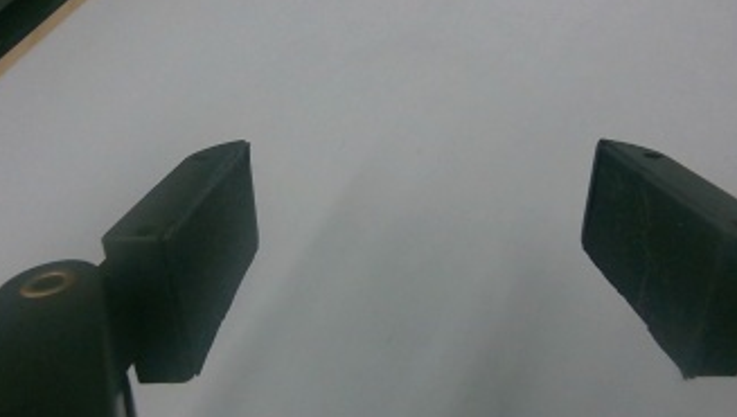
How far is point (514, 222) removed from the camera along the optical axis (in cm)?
17.2

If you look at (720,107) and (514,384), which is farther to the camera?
(720,107)

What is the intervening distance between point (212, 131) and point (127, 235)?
179mm

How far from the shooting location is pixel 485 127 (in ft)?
0.65

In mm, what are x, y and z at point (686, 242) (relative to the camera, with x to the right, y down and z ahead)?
(51, 5, 76)

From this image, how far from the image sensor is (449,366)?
0.15 metres

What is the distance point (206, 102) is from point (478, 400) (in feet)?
0.64

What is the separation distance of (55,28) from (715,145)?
1.323 feet

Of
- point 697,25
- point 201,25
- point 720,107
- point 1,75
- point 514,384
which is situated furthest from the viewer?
point 1,75

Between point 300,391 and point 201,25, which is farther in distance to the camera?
point 201,25

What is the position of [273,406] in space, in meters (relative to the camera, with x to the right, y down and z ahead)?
(-0.031, 0.065, 0.165)

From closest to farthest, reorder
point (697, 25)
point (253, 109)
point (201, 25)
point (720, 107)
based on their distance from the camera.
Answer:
point (720, 107)
point (697, 25)
point (253, 109)
point (201, 25)

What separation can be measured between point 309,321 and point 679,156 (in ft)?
0.47

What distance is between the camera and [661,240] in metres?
0.08

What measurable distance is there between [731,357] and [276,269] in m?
0.15

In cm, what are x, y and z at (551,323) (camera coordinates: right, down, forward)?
(5.7, 3.6, 15.2)

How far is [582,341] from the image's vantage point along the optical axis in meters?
0.15

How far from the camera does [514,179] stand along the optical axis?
7.12 inches

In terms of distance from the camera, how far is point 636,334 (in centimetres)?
14.3

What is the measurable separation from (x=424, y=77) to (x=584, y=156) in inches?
3.16

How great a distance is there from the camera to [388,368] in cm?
16.0

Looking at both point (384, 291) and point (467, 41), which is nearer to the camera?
point (384, 291)

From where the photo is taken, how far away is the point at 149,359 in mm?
78
